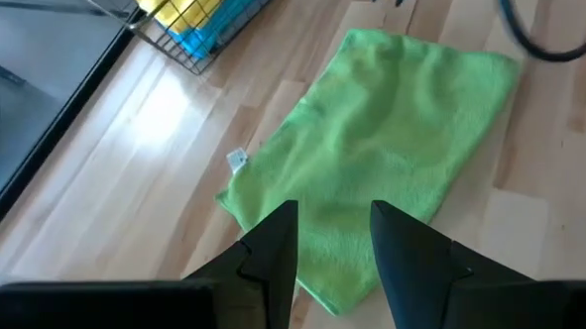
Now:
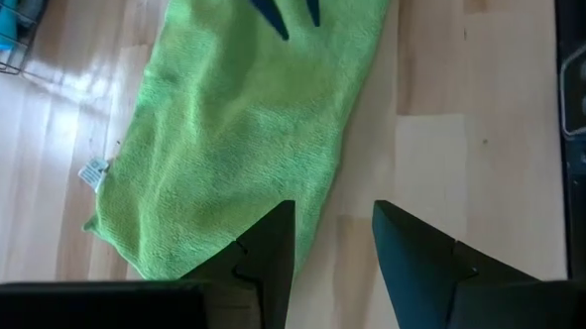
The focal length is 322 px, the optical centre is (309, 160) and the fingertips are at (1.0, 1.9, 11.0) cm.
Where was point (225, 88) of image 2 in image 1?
[362, 128]
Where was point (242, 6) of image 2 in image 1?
[390, 76]
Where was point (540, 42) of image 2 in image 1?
out of view
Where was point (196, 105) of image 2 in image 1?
[338, 134]
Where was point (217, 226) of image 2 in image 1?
[330, 223]
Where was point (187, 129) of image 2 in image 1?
[325, 148]
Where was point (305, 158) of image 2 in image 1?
[415, 193]
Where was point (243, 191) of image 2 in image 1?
[358, 204]
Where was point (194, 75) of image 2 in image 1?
[339, 113]
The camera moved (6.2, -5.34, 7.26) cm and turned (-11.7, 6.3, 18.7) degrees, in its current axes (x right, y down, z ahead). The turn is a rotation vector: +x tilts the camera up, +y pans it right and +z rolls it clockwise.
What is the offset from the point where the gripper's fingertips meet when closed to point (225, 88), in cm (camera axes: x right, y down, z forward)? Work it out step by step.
In image 1: (362, 128)
Lens distortion: small
Corrected for the turn = (362, 128) rotated by (11.7, -6.3, -18.7) degrees = (304, 51)
Shift in x = 304 - 225 = 79 px
Pixels from centre = 304 - 309 = -5 px
Depth = (focal length * move right - pixels from centre * move ahead) / shift = (322 * 6.2 - (-5) * 7.26) / 79 = (1996.4 - (-36.3)) / 79 = 2032.7 / 79 = 25.7 cm
Right of the camera = (x - centre x) * depth / focal length = (225 - 309) * 25.7 / 322 = -6.7 cm
Down from the camera = (y - centre y) * depth / focal length = (88 - 160) * 25.7 / 322 = -5.7 cm
Offset = (right, down, depth) - fingertips = (-6.7, -5.7, 25.7) - (1.0, 1.9, 11.0) = (-7.7, -7.6, 14.7) cm
Would closing now pinch that exact spot? no
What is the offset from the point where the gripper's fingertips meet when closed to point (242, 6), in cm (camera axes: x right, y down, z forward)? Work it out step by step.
In image 1: (390, 76)
Lens distortion: small
Corrected for the turn = (390, 76) rotated by (11.7, -6.3, -18.7) degrees = (315, -14)
Shift in x = 315 - 242 = 73 px
Pixels from centre = 315 - 309 = 6 px
Depth = (focal length * move right - pixels from centre * move ahead) / shift = (322 * 6.2 - 6 * 7.26) / 73 = (1996.4 - 43.56) / 73 = 1952.84 / 73 = 26.8 cm
Right of the camera = (x - centre x) * depth / focal length = (242 - 309) * 26.8 / 322 = -5.6 cm
Down from the camera = (y - centre y) * depth / focal length = (6 - 160) * 26.8 / 322 = -12.8 cm
Offset = (right, down, depth) - fingertips = (-5.6, -12.8, 26.8) - (1.0, 1.9, 11.0) = (-6.6, -14.7, 15.8) cm
Would closing now pinch that exact spot? no
